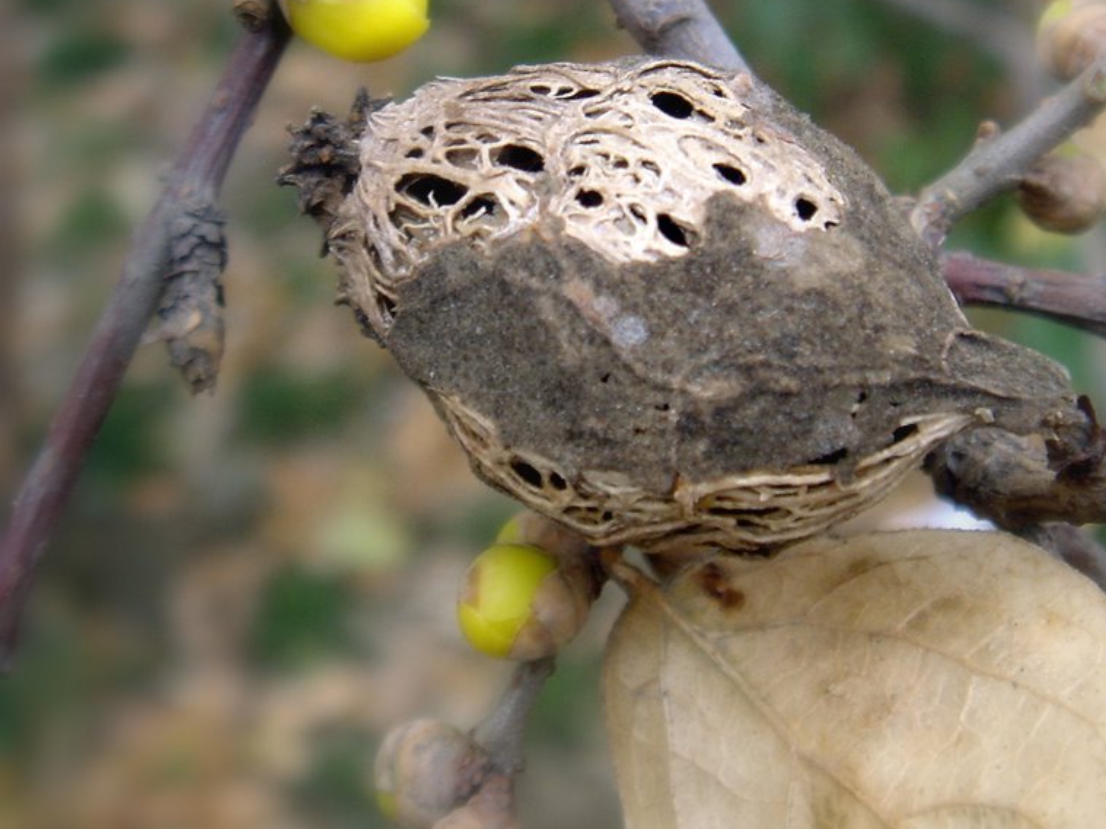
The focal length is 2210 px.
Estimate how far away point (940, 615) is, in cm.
10.9
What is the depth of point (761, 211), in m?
0.102
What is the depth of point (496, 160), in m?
0.106
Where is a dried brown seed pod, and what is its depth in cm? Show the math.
Pixel: (656, 297)
Edge pixels: (292, 166), (1079, 424)
Span in the image = sqrt((1079 - 292)^2 + (424 - 166)^2) = 828 px
Actual span: about 3.8 cm
Depth = focal length * actual span / span in the image = 2210 * 3.8 / 828 = 10.1 cm
